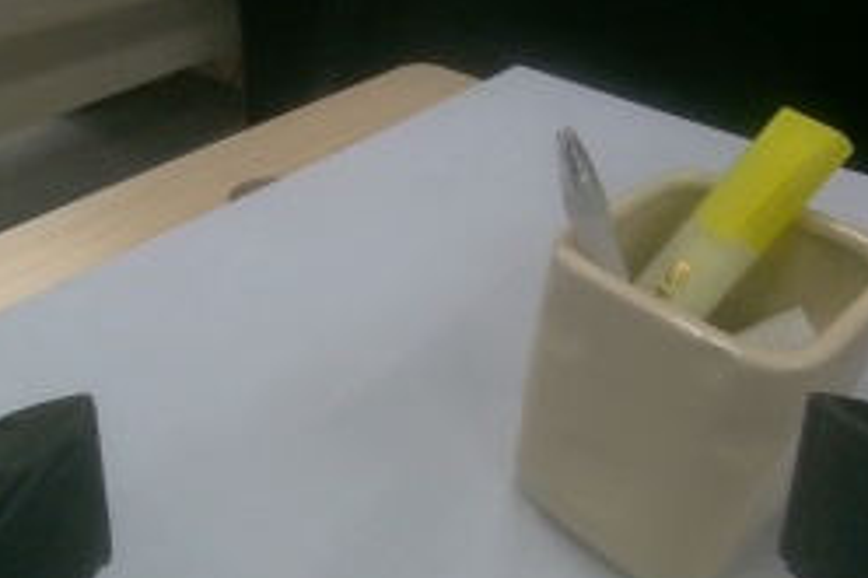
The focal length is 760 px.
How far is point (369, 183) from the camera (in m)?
0.460
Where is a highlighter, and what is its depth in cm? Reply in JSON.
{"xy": [747, 204], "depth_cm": 22.4}
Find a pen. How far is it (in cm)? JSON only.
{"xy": [586, 197], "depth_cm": 20.6}
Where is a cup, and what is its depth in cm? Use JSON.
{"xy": [694, 432], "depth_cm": 20.2}
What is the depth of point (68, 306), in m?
0.369
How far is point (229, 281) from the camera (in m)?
0.385
